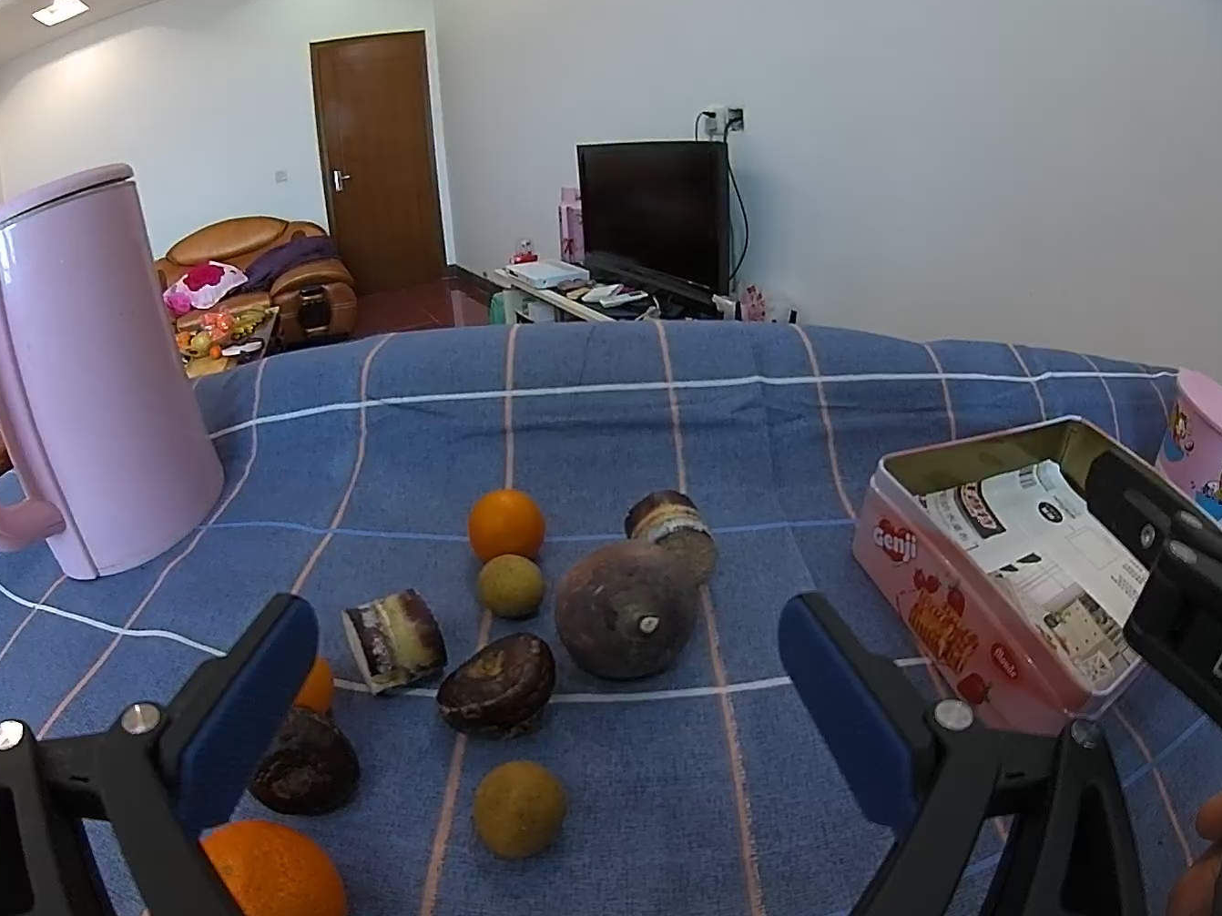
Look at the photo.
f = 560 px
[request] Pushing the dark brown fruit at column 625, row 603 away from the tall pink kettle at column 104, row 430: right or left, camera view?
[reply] Right
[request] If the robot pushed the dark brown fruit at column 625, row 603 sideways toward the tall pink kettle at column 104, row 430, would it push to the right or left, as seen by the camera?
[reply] Left
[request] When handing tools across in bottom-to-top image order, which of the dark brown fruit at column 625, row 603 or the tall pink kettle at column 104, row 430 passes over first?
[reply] The dark brown fruit
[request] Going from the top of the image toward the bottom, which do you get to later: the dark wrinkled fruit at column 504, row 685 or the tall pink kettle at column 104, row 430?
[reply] The dark wrinkled fruit
